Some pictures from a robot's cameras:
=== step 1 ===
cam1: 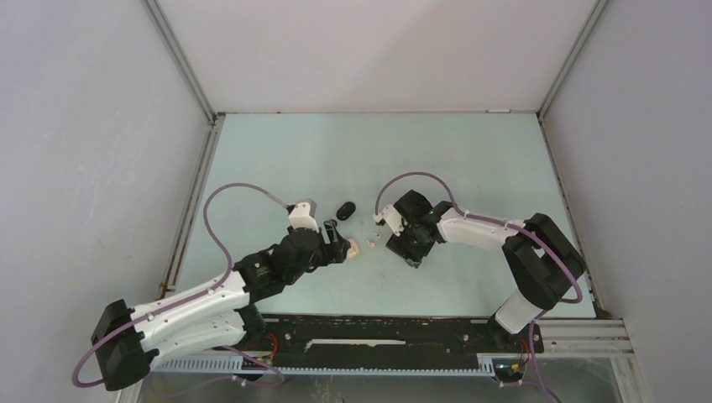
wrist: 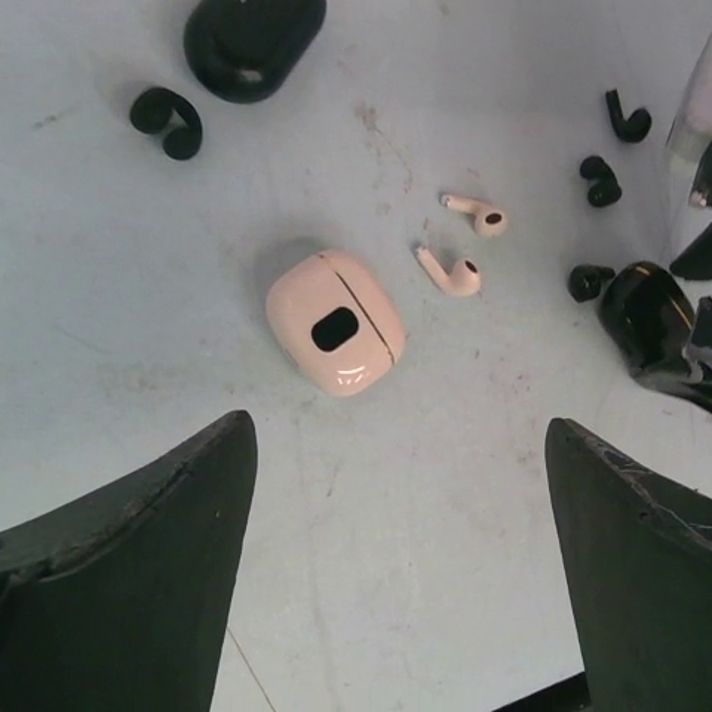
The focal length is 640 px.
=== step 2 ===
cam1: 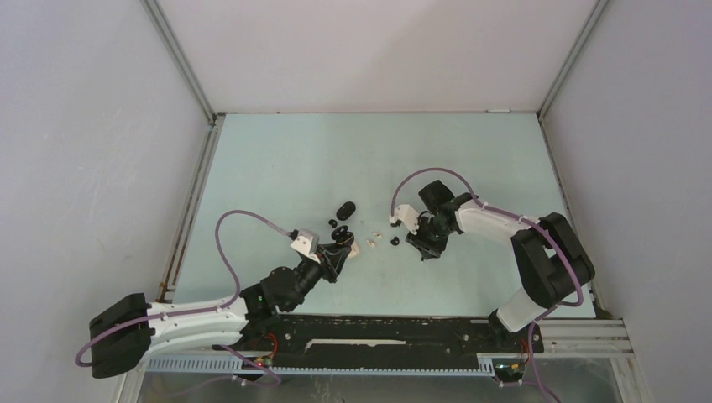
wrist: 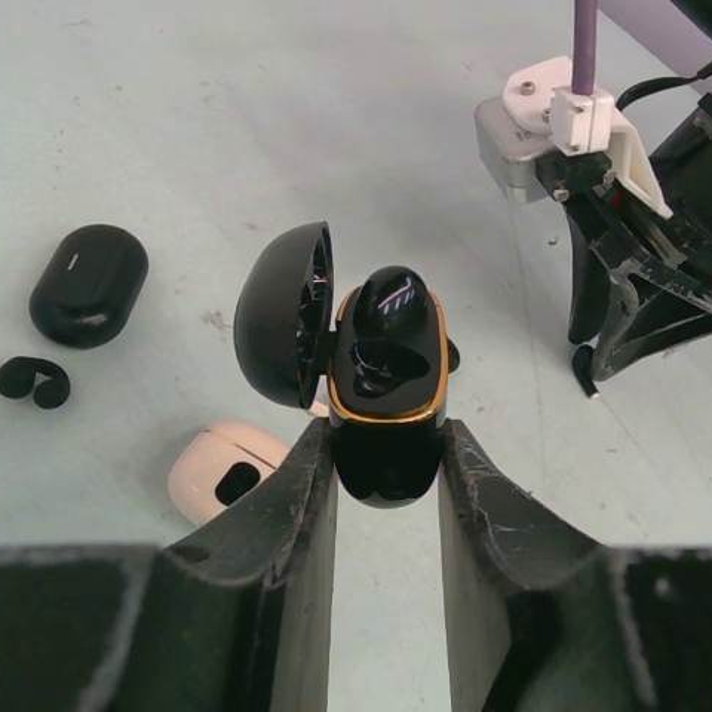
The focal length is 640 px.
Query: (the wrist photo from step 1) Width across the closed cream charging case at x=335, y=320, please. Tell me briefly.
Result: 4.3 centimetres, roughly.
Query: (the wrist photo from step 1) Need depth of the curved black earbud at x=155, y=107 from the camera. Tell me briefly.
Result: Its depth is about 22.5 centimetres.
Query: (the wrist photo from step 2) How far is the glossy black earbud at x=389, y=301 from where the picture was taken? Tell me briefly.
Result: It's roughly 13.2 centimetres from the lens.
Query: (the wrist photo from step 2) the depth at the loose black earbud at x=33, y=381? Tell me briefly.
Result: Looks like 25.8 centimetres.
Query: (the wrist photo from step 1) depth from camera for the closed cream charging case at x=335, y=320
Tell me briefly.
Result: Looks like 23.7 centimetres.
